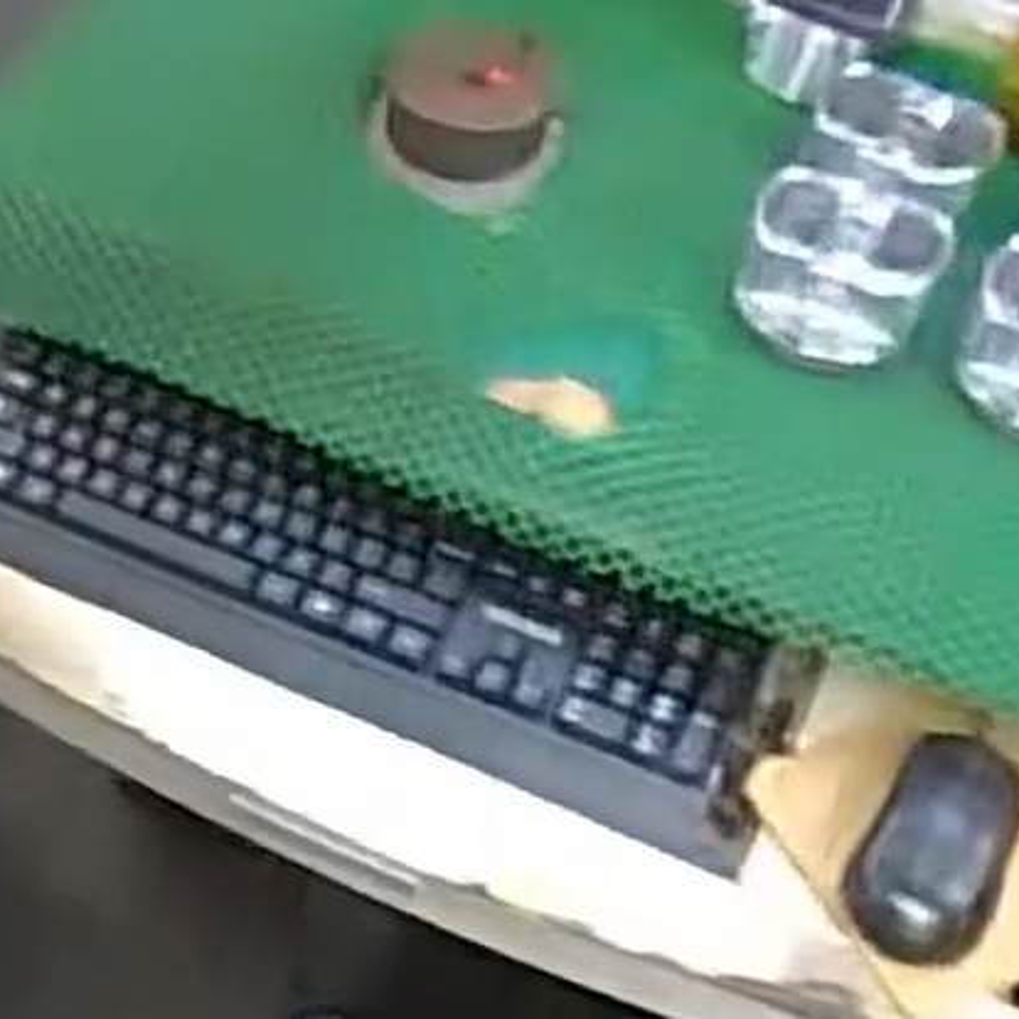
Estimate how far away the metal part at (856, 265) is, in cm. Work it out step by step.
Edges: (755, 198), (951, 263)
Physical size ≈ 10.4 cm
Size in pixels = sqrt((951 - 755)^2 + (263 - 198)^2) = 206 px
Focal length ≈ 1890 px
Distance = focal length * physical size / size in pixels = 1890 * 10.4 / 206 = 95.4 cm
